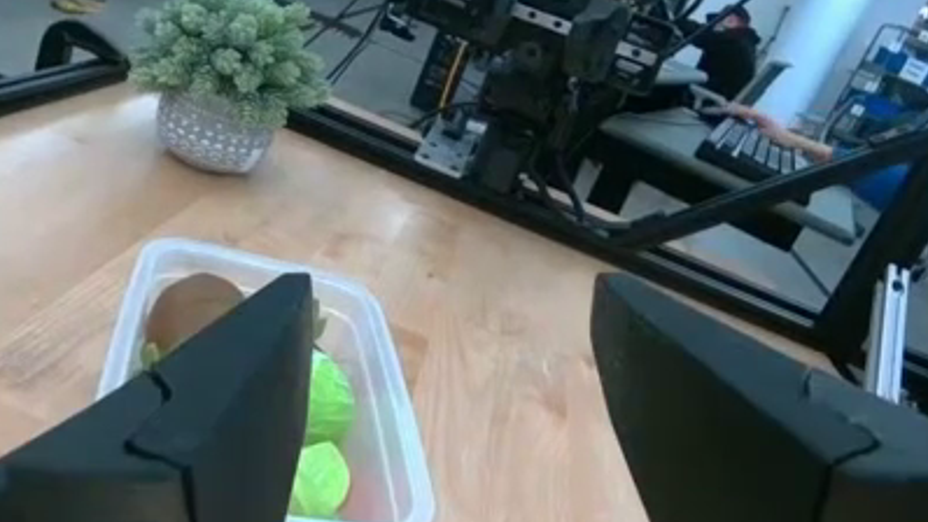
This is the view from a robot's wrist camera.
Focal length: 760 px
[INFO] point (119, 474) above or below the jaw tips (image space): Below.
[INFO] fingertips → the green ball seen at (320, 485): 7.5 in.
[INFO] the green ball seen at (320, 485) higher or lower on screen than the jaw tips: Lower.
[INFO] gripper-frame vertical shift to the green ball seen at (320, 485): Down by 5.6 in.
